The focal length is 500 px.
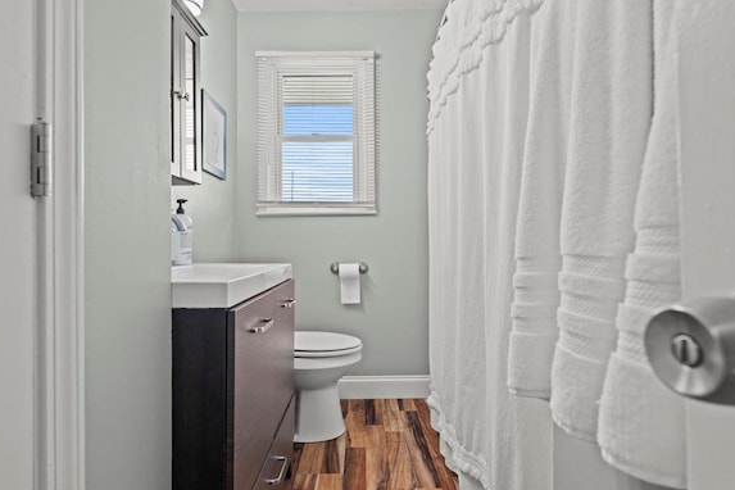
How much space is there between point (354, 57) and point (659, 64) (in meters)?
2.59

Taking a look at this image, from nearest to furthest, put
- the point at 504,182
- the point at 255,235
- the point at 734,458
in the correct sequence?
the point at 734,458 < the point at 504,182 < the point at 255,235

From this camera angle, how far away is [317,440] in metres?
2.31

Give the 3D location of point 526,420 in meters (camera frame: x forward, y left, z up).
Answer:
(1.21, -0.38, -0.42)

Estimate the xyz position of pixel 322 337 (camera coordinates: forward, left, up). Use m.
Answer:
(2.55, 0.23, -0.48)

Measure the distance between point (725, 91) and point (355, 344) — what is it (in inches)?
86.4

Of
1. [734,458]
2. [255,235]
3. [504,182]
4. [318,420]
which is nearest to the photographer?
[734,458]

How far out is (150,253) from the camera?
1047 mm

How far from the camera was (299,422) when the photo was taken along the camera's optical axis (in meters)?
2.33

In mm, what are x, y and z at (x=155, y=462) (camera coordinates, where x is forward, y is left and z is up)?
(1021, 442, -454)

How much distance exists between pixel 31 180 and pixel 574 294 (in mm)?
772

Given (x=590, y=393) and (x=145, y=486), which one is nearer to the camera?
(x=590, y=393)

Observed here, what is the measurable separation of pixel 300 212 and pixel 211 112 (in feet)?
2.66

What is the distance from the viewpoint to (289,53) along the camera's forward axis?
2973 millimetres

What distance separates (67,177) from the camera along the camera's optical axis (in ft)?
2.36

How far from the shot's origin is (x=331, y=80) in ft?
9.86

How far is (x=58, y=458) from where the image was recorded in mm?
690

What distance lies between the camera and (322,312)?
117 inches

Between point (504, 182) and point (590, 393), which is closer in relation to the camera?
point (590, 393)

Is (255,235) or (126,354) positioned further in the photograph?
(255,235)

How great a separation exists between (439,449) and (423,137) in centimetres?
174

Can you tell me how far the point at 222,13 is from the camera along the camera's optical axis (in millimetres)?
2668

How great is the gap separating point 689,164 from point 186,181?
1.94 m
